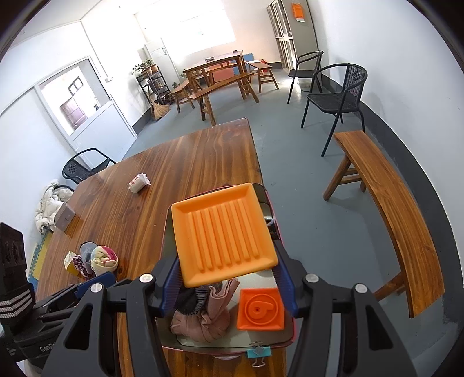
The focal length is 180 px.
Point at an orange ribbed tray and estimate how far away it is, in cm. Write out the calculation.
Location: (223, 232)
Opposite edges: (176, 246), (266, 223)
Apparent span = √((266 - 176)² + (246 - 223)²) = 93 px
Physical span ≈ 5.2 cm
Depth = focal length × physical span / apparent span = 180 × 5.2 / 93 = 10.1 cm
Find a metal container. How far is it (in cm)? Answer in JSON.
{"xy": [283, 338], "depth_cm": 17.2}
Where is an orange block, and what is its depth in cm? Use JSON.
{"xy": [260, 309], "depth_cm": 16.9}
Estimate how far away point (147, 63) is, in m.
2.686
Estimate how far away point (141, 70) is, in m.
2.721
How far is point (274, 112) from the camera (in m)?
2.040
